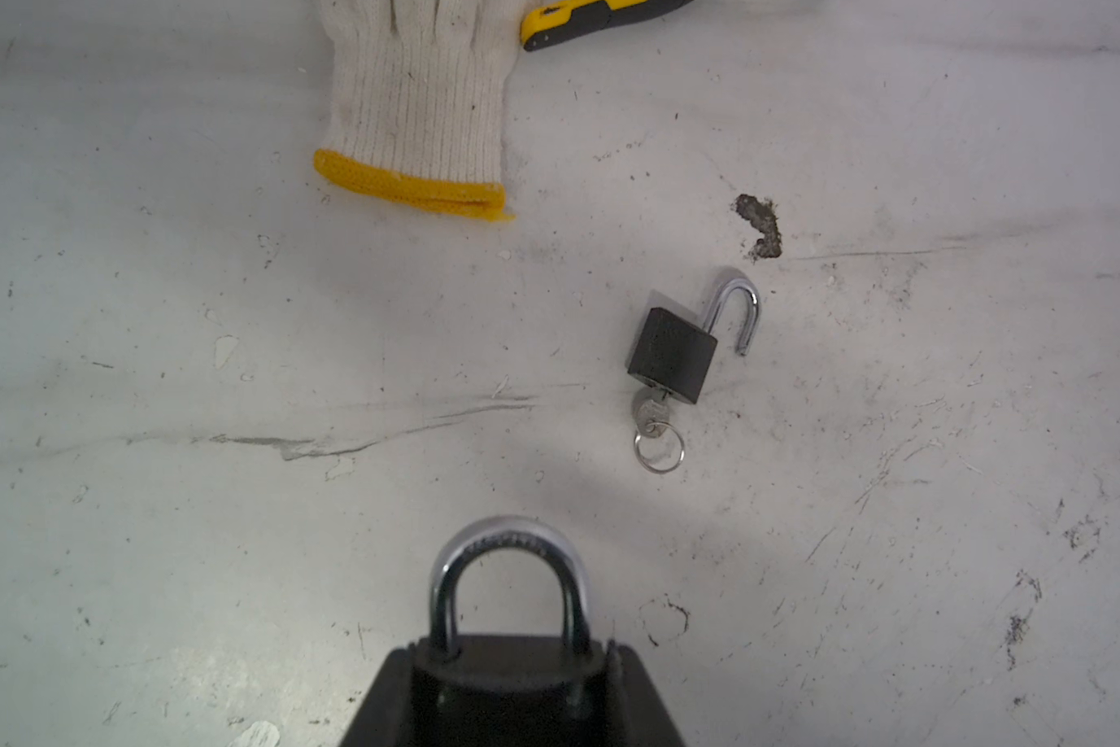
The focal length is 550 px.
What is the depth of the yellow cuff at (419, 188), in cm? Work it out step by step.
Real size ~ 6.7 cm
Opposite edges: (315, 168), (503, 205)
Apparent size = sqrt((503 - 315)**2 + (205 - 168)**2) = 192 px
Depth = focal length * real size / apparent size = 550 * 6.7 / 192 = 19.2 cm
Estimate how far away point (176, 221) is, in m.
0.19
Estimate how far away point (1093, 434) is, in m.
0.31
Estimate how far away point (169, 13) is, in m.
0.19
